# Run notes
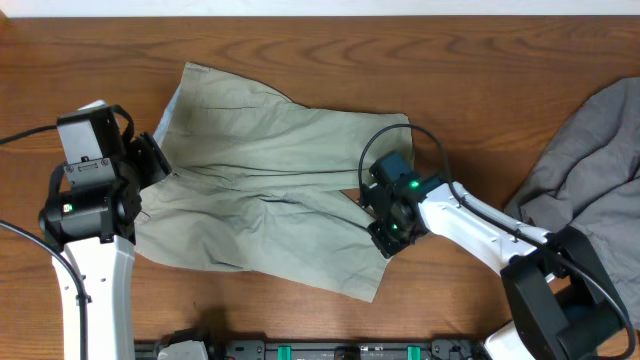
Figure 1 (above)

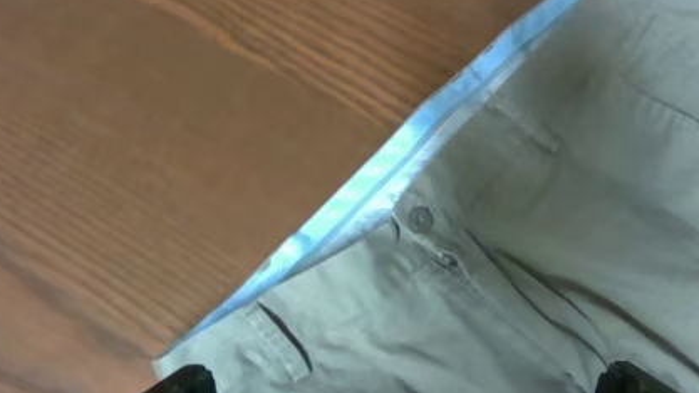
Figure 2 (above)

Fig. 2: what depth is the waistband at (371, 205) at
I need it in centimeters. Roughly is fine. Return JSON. {"result_cm": 34}
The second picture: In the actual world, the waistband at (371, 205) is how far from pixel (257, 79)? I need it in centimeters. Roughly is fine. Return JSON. {"result_cm": 12}
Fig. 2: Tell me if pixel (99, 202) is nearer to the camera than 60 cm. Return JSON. {"result": true}
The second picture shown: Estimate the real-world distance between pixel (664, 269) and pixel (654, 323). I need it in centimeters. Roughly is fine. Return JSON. {"result_cm": 3}
